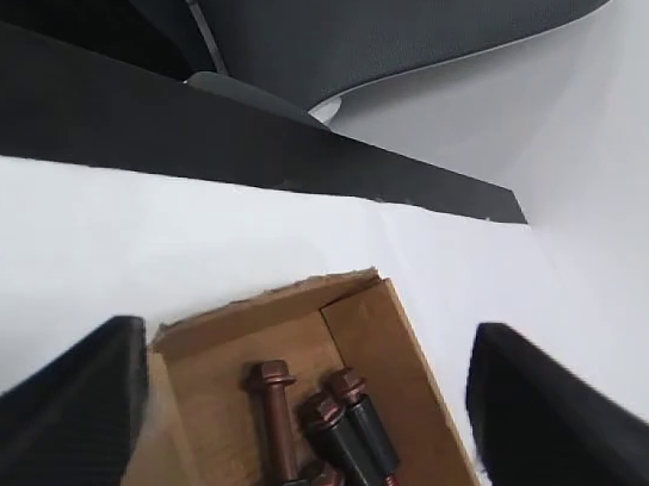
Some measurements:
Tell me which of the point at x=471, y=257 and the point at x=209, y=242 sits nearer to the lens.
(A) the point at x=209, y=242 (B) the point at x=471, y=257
A
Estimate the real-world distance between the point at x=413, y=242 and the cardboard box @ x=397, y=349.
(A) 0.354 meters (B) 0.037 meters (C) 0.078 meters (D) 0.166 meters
D
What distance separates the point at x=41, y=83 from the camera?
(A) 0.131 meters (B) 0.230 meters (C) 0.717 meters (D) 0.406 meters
B
